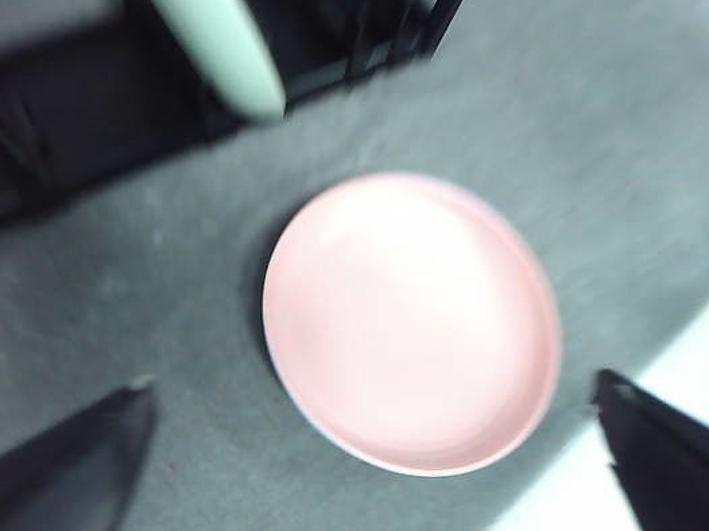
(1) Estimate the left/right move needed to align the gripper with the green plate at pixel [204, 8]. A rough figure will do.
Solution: Left: 82 millimeters
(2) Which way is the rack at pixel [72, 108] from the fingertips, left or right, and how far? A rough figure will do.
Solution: Left: 207 millimeters
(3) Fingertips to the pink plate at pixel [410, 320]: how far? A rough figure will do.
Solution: 301 millimeters
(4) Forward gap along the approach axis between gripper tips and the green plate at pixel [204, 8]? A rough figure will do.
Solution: 202 millimeters
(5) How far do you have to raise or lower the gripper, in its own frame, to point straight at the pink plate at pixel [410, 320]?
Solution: Down: 126 millimeters
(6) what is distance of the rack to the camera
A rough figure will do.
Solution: 416 millimeters
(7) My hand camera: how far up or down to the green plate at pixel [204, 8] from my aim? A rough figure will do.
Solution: Up: 74 millimeters
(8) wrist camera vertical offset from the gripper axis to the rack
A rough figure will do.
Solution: Up: 11 millimeters
